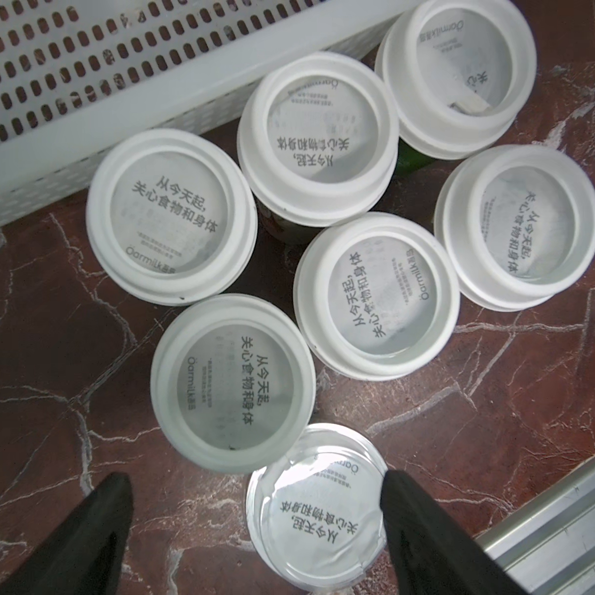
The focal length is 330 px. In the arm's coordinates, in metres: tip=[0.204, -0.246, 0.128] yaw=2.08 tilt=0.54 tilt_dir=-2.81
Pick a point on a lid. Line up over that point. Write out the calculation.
Lid: pixel (231, 368)
Where the gripper would land: (244, 429)
Error right in the image ≈ -0.005 m
Error up in the image ≈ 0.024 m
Image right, in the arm's axes = (cos(yaw), sin(yaw)) = (cos(2.08), sin(2.08)) = (-0.487, 0.873)
Image up, in the arm's axes = (-sin(yaw), cos(yaw)) = (-0.873, -0.487)
Move = error right × image right + error up × image up = -0.005 × (-0.487, 0.873) + 0.024 × (-0.873, -0.487) = (-0.019, -0.016) m
Goal = tip + move = (0.204, -0.246) + (-0.019, -0.016) = (0.185, -0.262) m
Length of the move = √((-0.019)² + (-0.016)²) = 0.025 m
Already lined up (within 0.02 m)? 0.025 ≥ 0.02, so no
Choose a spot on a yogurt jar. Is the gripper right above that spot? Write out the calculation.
Yogurt jar: pixel (172, 209)
Where the gripper would land: (244, 429)
Error right in the image ≈ -0.031 m
Error up in the image ≈ 0.090 m
Image right, in the arm's axes = (cos(yaw), sin(yaw)) = (cos(2.08), sin(2.08)) = (-0.487, 0.873)
Image up, in the arm's axes = (-sin(yaw), cos(yaw)) = (-0.873, -0.487)
Move = error right × image right + error up × image up = -0.031 × (-0.487, 0.873) + 0.090 × (-0.873, -0.487) = (-0.063, -0.071) m
Goal = tip + move = (0.204, -0.246) + (-0.063, -0.071) = (0.141, -0.317) m
Length of the move = √((-0.063)² + (-0.071)²) = 0.095 m
Lined up (within 0.02 m)? 0.095 ≥ 0.02, so no
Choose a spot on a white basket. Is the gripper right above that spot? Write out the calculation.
White basket: pixel (102, 69)
Where the gripper would land: (244, 429)
Error right in the image ≈ -0.084 m
Error up in the image ≈ 0.190 m
Image right, in the arm's axes = (cos(yaw), sin(yaw)) = (cos(2.08), sin(2.08)) = (-0.487, 0.873)
Image up, in the arm's axes = (-sin(yaw), cos(yaw)) = (-0.873, -0.487)
Move = error right × image right + error up × image up = -0.084 × (-0.487, 0.873) + 0.190 × (-0.873, -0.487) = (-0.125, -0.166) m
Goal = tip + move = (0.204, -0.246) + (-0.125, -0.166) = (0.079, -0.412) m
Length of the move = √((-0.125)² + (-0.166)²) = 0.208 m
Lined up (within 0.02 m)? 0.208 ≥ 0.02, so no
